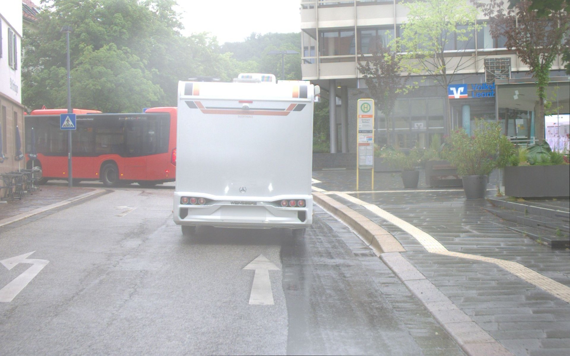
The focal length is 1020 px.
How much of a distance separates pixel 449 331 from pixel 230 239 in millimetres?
7652

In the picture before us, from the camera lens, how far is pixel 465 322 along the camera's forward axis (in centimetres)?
911

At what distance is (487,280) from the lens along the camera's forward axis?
463 inches

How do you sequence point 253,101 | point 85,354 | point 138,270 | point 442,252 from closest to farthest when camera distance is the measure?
point 85,354 < point 138,270 < point 442,252 < point 253,101

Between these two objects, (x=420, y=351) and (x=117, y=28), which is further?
(x=117, y=28)

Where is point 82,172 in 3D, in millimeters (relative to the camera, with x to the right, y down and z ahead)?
(-8031, -67, 40798)

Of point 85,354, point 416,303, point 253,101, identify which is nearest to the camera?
point 85,354

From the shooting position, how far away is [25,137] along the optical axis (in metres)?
32.9

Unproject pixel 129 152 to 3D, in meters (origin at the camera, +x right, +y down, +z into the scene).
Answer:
(-5.91, -0.83, 39.20)

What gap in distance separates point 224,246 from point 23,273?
4.12m

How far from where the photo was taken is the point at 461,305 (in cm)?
1020

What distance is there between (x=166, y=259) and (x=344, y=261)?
8.19 feet

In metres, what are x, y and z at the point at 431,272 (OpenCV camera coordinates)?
(1.85, 1.21, 12.65)

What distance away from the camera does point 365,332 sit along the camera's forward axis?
8.71m

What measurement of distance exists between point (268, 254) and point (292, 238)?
411cm

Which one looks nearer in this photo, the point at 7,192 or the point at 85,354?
the point at 85,354

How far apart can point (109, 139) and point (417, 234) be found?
75.1 ft

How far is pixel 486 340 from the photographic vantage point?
27.3ft

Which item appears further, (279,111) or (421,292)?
(279,111)

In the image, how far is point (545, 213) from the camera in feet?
61.6

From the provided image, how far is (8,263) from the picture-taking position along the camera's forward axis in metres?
13.6

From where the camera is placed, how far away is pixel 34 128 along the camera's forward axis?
36128mm

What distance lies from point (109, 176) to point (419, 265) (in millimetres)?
27808
